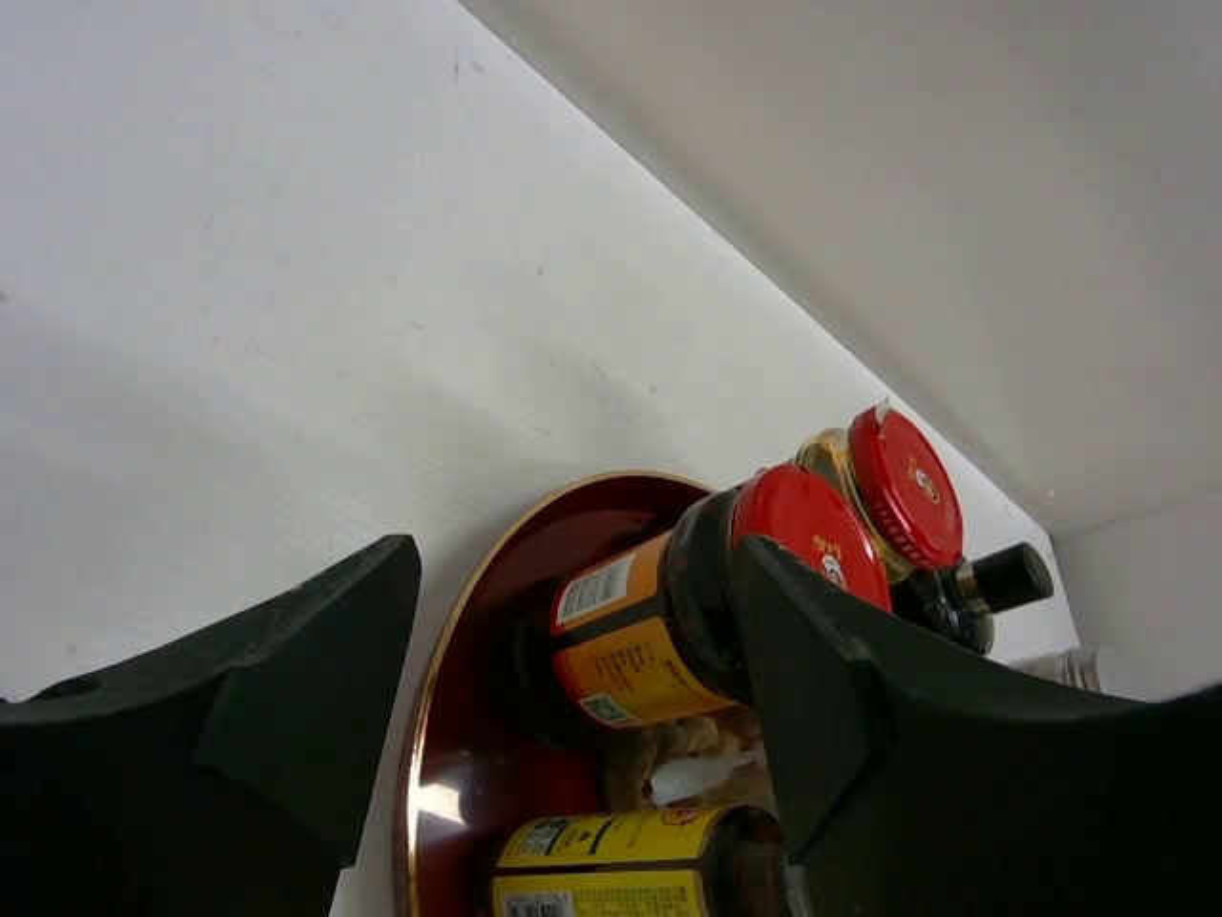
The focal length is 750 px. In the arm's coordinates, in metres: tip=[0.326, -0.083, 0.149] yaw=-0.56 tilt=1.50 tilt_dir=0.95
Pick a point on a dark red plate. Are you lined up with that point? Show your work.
Dark red plate: pixel (472, 778)
Going straight down, the gripper lands at: (294, 703)
Gap right in the picture ≈ 0.063 m
Gap up in the picture ≈ -0.015 m
Picture right, in the arm's axes = (cos(yaw), sin(yaw)) = (cos(-0.56), sin(-0.56)) = (0.847, -0.531)
Picture up, in the arm's axes = (-sin(yaw), cos(yaw)) = (0.531, 0.847)
Move = gap right × picture right + gap up × picture up = 0.063 × (0.847, -0.531) + (-0.015) × (0.531, 0.847) = (0.045, -0.046) m
New position = tip + move = (0.326, -0.083) + (0.045, -0.046) = (0.371, -0.129) m
Distance to move = √(0.045² + (-0.046)²) = 0.064 m
Lined up (within 0.02 m)? 0.064 ≥ 0.02, so no
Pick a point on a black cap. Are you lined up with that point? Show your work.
Black cap: pixel (1012, 577)
Going straight down, the gripper lands at: (294, 703)
Gap right in the picture ≈ 0.227 m
Gap up in the picture ≈ 0.065 m
Picture right, in the arm's axes = (cos(yaw), sin(yaw)) = (cos(-0.56), sin(-0.56)) = (0.847, -0.531)
Picture up, in the arm's axes = (-sin(yaw), cos(yaw)) = (0.531, 0.847)
Move = gap right × picture right + gap up × picture up = 0.227 × (0.847, -0.531) + 0.065 × (0.531, 0.847) = (0.227, -0.065) m
New position = tip + move = (0.326, -0.083) + (0.227, -0.065) = (0.553, -0.148) m
Distance to move = √(0.227² + (-0.065)²) = 0.236 m
Lined up (within 0.02 m)? 0.236 ≥ 0.02, so no
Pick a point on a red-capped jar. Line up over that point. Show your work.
Red-capped jar: pixel (881, 463)
Going straight down, the gripper lands at: (294, 703)
Gap right in the picture ≈ 0.133 m
Gap up in the picture ≈ 0.079 m
Picture right, in the arm's axes = (cos(yaw), sin(yaw)) = (cos(-0.56), sin(-0.56)) = (0.847, -0.531)
Picture up, in the arm's axes = (-sin(yaw), cos(yaw)) = (0.531, 0.847)
Move = gap right × picture right + gap up × picture up = 0.133 × (0.847, -0.531) + 0.079 × (0.531, 0.847) = (0.155, -0.004) m
New position = tip + move = (0.326, -0.083) + (0.155, -0.004) = (0.481, -0.087) m
Distance to move = √(0.155² + (-0.004)²) = 0.155 m
Lined up already (within 0.02 m)? 0.155 ≥ 0.02, so no
